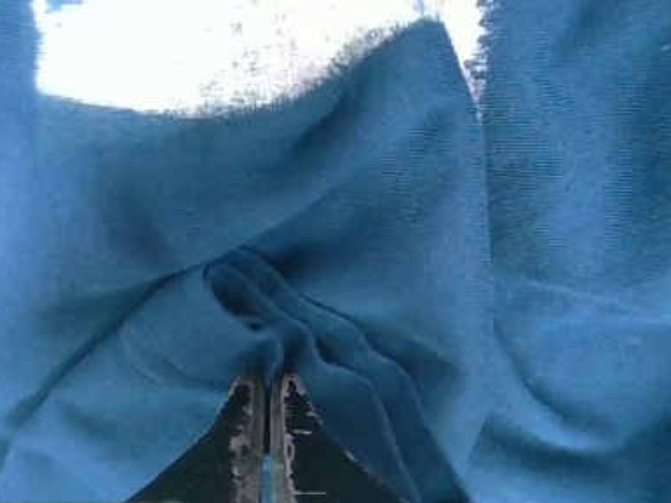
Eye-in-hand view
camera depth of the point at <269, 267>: 14 cm
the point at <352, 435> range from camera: 13 cm
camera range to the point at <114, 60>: 13 cm
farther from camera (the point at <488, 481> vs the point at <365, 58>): the point at <488, 481>
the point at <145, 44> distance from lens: 13 cm
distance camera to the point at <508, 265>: 14 cm
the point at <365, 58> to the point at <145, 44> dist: 4 cm
